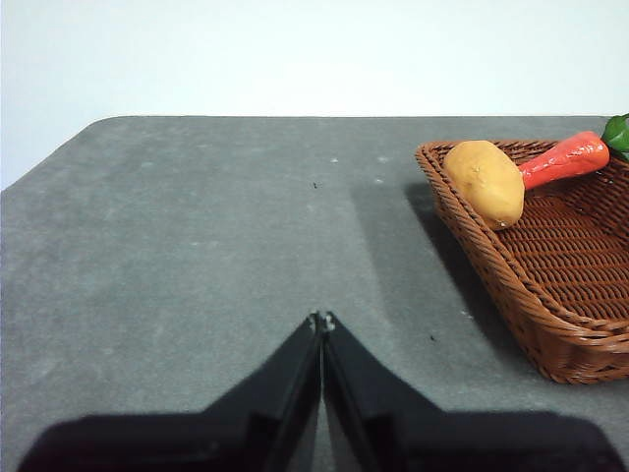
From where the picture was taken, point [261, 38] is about 0.67 m away.
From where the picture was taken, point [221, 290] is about 0.34 m away.
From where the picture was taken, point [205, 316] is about 0.31 m away.
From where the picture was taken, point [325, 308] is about 0.33 m away.
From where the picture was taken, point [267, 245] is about 0.40 m away.
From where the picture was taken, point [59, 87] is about 0.68 m away.
